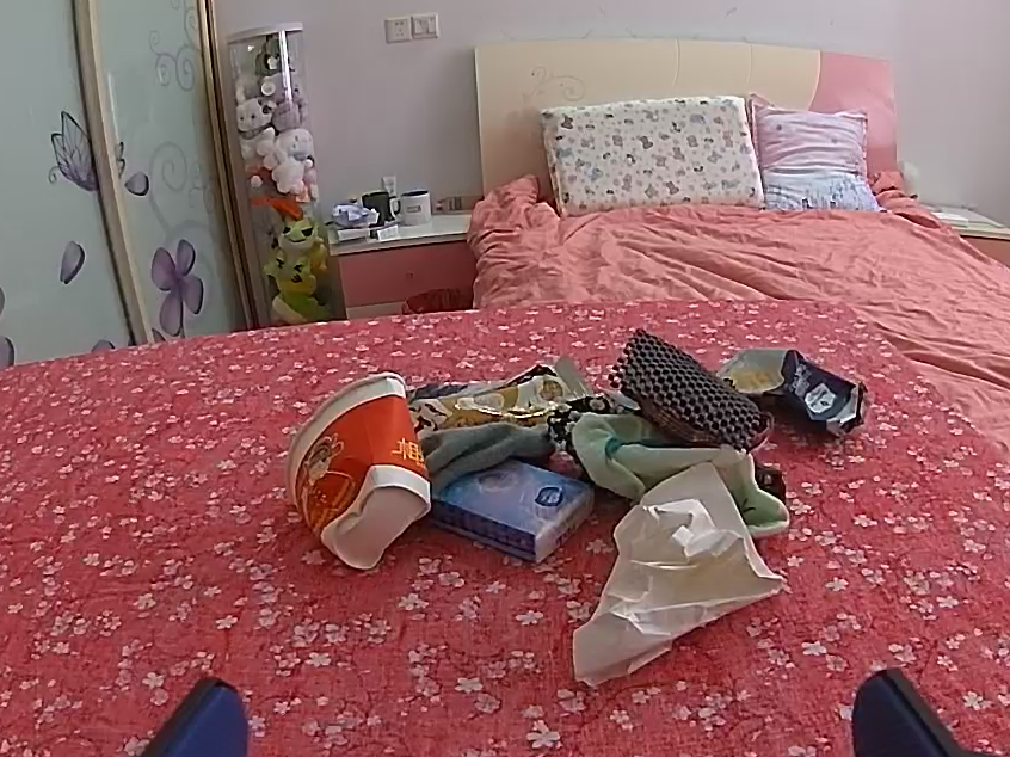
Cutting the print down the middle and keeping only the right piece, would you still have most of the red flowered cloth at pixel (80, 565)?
no
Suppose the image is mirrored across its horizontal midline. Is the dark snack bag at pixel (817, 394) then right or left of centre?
right
